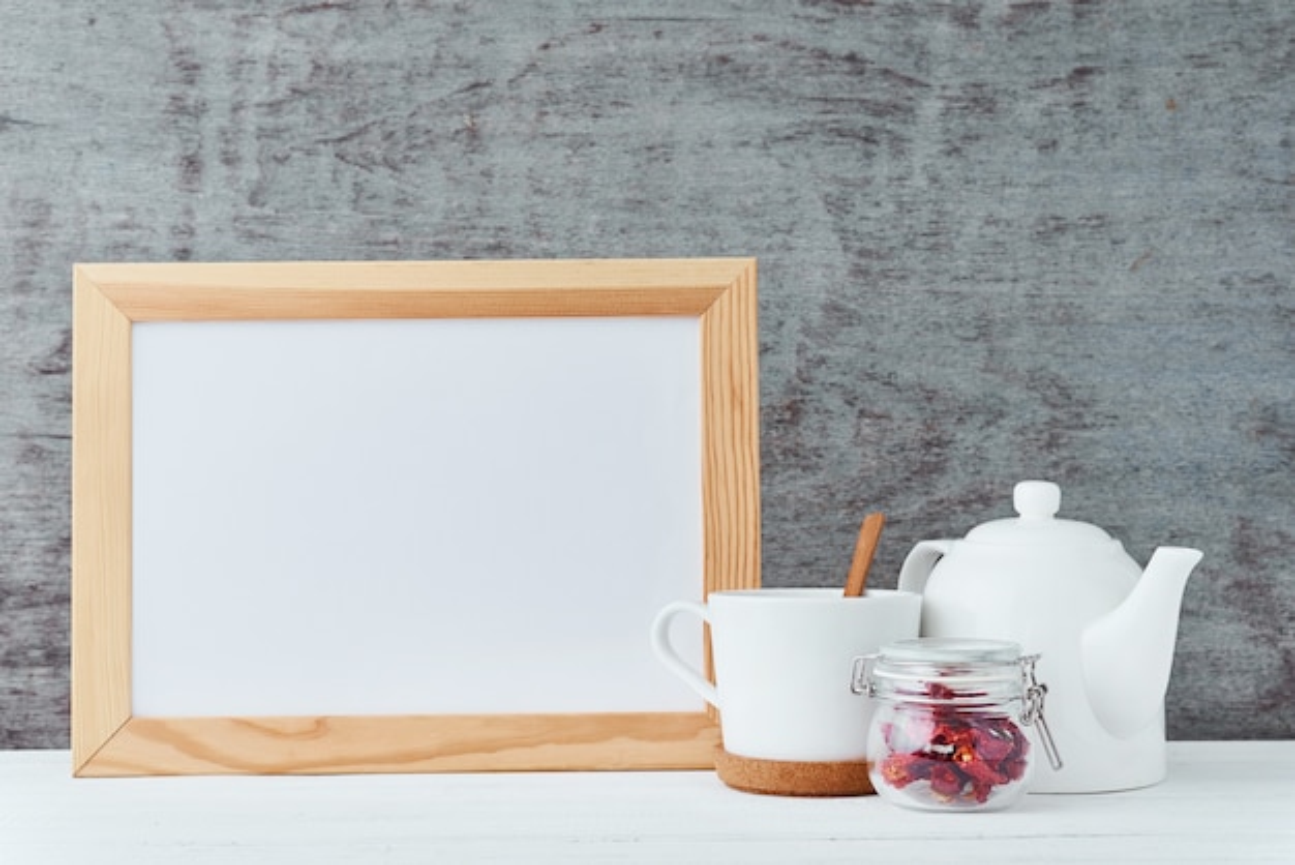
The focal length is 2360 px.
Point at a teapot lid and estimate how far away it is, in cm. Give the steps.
Pixel: (1037, 520)
Endpoints: (973, 528), (1111, 539)
Size in pixels = √((1111 - 973)² + (539 - 528)²) = 138 px
Actual size ≈ 7.0 cm
Distance = focal length × actual size / size in pixels = 2360 × 7.0 / 138 = 119.7 cm
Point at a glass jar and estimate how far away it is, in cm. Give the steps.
Pixel: (952, 723)
Endpoints: (853, 681), (1058, 766)
Size in pixels = √((1058 - 853)² + (766 - 681)²) = 222 px
Actual size ≈ 10.3 cm
Distance = focal length × actual size / size in pixels = 2360 × 10.3 / 222 = 109.5 cm
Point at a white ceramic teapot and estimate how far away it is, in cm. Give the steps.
Pixel: (1066, 630)
Endpoints: (987, 526), (1165, 766)
Size in pixels = √((1165 - 987)² + (766 - 526)²) = 299 px
Actual size ≈ 14.6 cm
Distance = focal length × actual size / size in pixels = 2360 × 14.6 / 299 = 115.2 cm
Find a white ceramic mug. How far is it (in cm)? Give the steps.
Pixel: (789, 665)
Endpoints: (667, 667), (915, 636)
Size in pixels = √((915 - 667)² + (667 - 636)²) = 250 px
Actual size ≈ 12.1 cm
Distance = focal length × actual size / size in pixels = 2360 × 12.1 / 250 = 114.2 cm
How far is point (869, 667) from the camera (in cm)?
113.6
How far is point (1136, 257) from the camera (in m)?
1.352
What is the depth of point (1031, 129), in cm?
135.5
